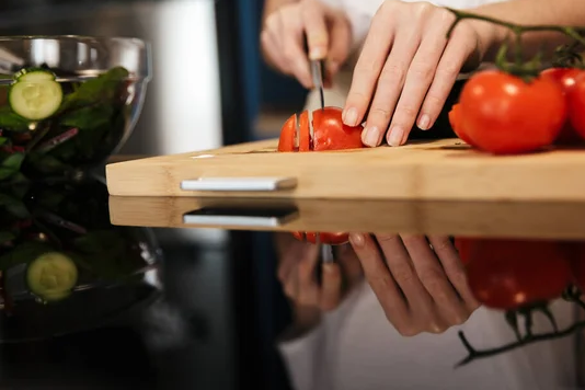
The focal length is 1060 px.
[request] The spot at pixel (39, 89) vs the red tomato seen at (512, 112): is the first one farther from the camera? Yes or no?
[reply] yes
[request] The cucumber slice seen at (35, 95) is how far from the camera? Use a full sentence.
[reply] The distance from the camera to the cucumber slice seen at (35, 95) is 31.1 inches.
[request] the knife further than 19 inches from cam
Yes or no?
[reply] yes
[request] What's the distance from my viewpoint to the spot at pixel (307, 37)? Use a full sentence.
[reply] Relative to the camera, the spot at pixel (307, 37) sits at a depth of 34.7 inches.
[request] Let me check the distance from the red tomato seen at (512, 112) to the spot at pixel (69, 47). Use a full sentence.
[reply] The spot at pixel (69, 47) lies at a distance from the red tomato seen at (512, 112) of about 15.3 inches.
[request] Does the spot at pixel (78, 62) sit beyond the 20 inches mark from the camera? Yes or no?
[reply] yes
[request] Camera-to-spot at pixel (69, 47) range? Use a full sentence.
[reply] The range from the camera to the spot at pixel (69, 47) is 33.6 inches.
